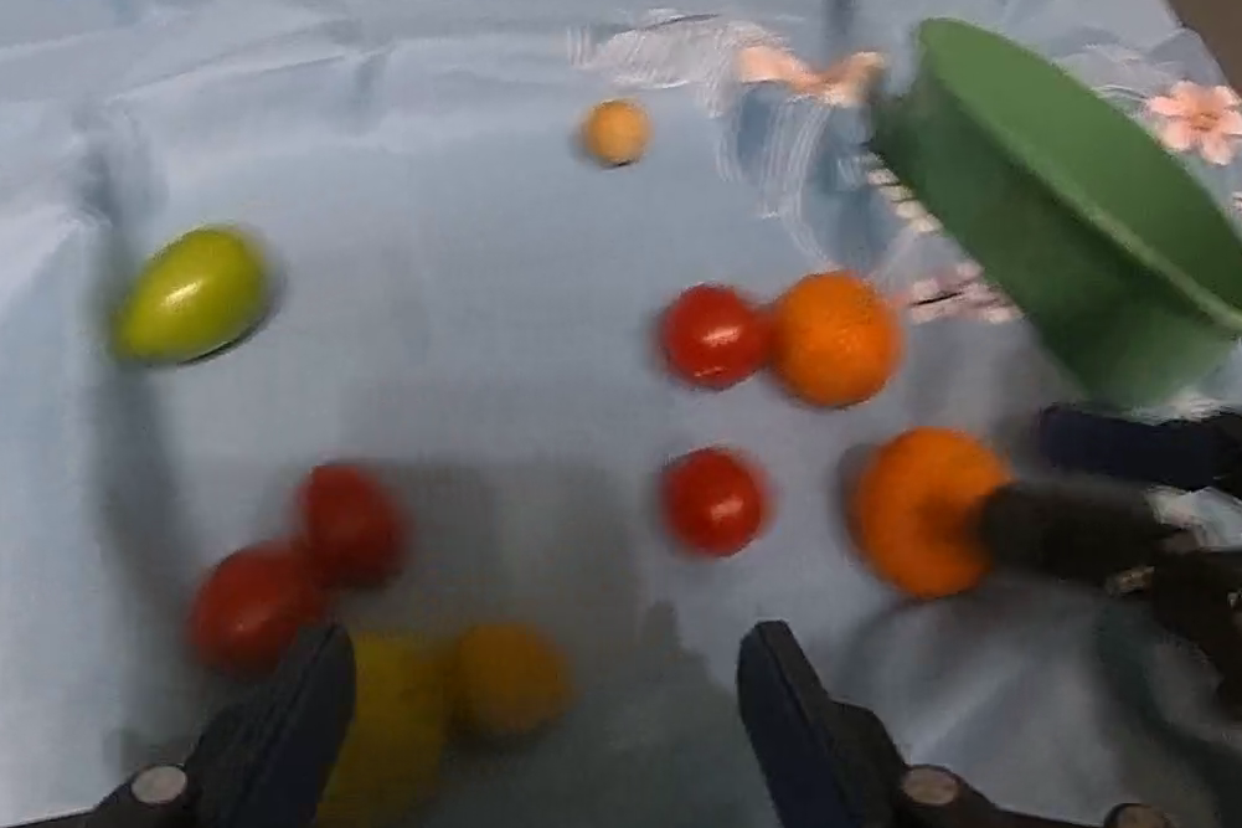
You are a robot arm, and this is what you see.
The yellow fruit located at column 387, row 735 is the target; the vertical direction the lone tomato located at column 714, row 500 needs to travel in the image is down.
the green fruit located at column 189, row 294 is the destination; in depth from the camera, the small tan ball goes closer
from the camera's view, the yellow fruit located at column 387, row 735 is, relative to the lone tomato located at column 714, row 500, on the left.
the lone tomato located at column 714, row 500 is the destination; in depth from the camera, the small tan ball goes closer
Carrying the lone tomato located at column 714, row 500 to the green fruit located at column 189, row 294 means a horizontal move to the left in the frame.
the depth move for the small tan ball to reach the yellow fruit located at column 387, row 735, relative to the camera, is closer
